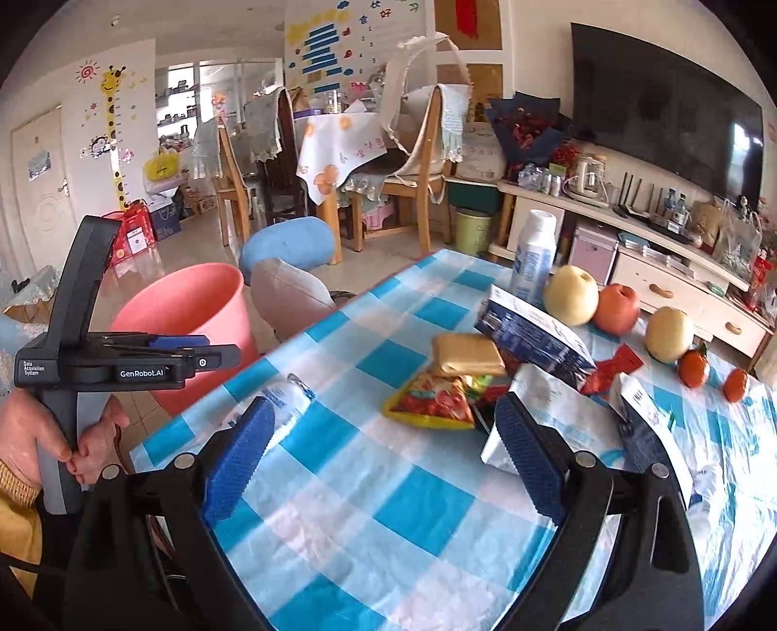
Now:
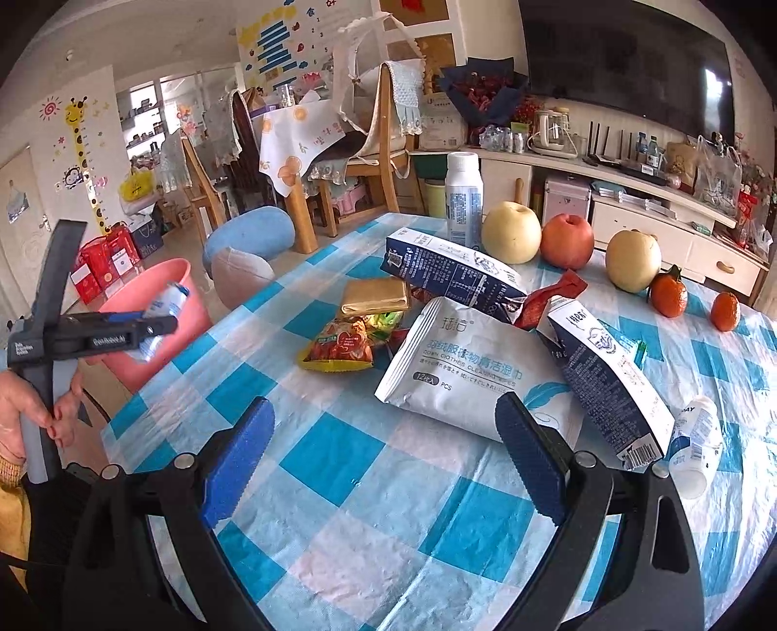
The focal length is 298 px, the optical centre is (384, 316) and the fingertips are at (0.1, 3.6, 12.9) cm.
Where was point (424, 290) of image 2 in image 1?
[508, 351]
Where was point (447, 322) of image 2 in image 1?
[539, 391]
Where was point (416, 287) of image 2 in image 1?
[502, 347]
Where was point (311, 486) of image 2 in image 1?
[408, 538]
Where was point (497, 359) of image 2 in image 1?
[578, 429]
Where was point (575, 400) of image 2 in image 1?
[629, 463]
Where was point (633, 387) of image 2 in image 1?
[672, 455]
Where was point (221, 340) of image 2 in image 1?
[283, 370]
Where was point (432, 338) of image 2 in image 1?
[527, 405]
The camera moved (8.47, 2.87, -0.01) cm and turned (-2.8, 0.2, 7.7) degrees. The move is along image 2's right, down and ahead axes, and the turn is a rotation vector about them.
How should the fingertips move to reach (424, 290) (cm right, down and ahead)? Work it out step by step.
Same point in image 1: (508, 351)
Lens distortion: too large to triangulate
Depth by eye ≈ 26.7 cm
Right of the camera = (x - centre x) · depth / focal length = (424 - 384) · 26.7 / 298 = 3.6 cm
Down from the camera = (y - centre y) · depth / focal length = (290 - 316) · 26.7 / 298 = -2.3 cm
From the fingertips = (right, down, depth) - fingertips = (3.6, -2.3, 26.7) - (0.1, 3.6, 12.9) = (3.5, -5.9, 13.8) cm
Between the fingers? no
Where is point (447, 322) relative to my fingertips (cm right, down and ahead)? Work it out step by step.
Same point in image 1: (539, 391)
Lens distortion: too large to triangulate
Depth by eye ≈ 21.6 cm
Right of the camera = (x - centre x) · depth / focal length = (447 - 384) · 21.6 / 298 = 4.6 cm
Down from the camera = (y - centre y) · depth / focal length = (322 - 316) · 21.6 / 298 = 0.4 cm
From the fingertips = (right, down, depth) - fingertips = (4.6, 0.4, 21.6) - (0.1, 3.6, 12.9) = (4.5, -3.2, 8.7) cm
Between the fingers? no
